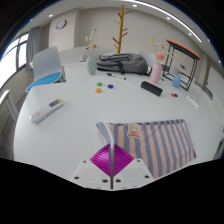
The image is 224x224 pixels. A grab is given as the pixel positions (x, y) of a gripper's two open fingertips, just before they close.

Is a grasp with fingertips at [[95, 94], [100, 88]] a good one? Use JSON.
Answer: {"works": true}

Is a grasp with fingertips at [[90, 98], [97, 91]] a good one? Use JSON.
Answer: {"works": false, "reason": "finger_hits_object"}

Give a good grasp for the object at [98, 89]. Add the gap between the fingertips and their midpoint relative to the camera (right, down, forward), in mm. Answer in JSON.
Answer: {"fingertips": [[92, 90], [104, 92]], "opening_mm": 62, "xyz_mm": [-65, -97, 406]}

